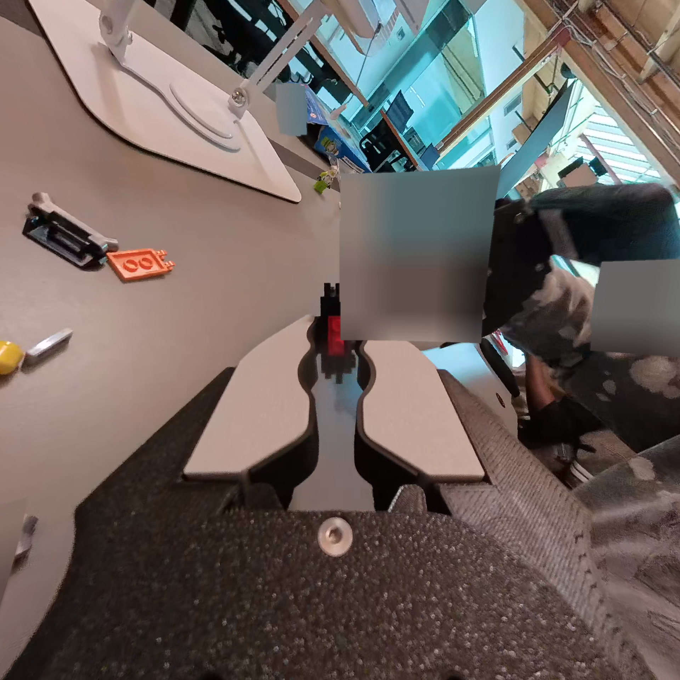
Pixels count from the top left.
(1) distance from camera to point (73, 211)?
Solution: 15.0 cm
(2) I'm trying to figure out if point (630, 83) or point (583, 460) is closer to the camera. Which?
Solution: point (583, 460)
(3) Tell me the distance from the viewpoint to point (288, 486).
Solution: 7.3 cm
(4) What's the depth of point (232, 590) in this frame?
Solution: 4.3 cm
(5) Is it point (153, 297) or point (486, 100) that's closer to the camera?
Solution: point (153, 297)
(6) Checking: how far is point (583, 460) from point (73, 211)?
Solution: 112.2 cm
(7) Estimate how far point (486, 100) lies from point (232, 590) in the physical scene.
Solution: 624.0 cm
